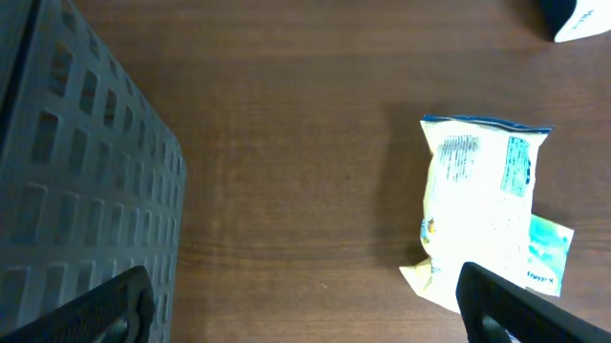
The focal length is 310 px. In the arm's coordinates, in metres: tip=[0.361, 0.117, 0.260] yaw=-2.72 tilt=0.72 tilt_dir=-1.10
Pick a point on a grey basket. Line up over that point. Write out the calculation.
Grey basket: pixel (77, 191)
Where the gripper would land: (316, 262)
Offset right in the image ≈ -0.128 m
Offset up in the image ≈ 0.041 m
Image right, in the arm's axes = (cos(yaw), sin(yaw)) = (cos(-2.72), sin(-2.72)) = (-0.912, -0.409)
Image up, in the arm's axes = (-sin(yaw), cos(yaw)) = (0.409, -0.912)
Move = offset right * image right + offset up * image up = -0.128 * (-0.912, -0.409) + 0.041 * (0.409, -0.912) = (0.134, 0.015) m
Goal = tip + move = (0.361, 0.117) + (0.134, 0.015) = (0.495, 0.132) m
Length of the move = sqrt(0.134^2 + 0.015^2) = 0.135 m
Lined up to begin with (within 0.02 m)? 0.135 >= 0.02, so no
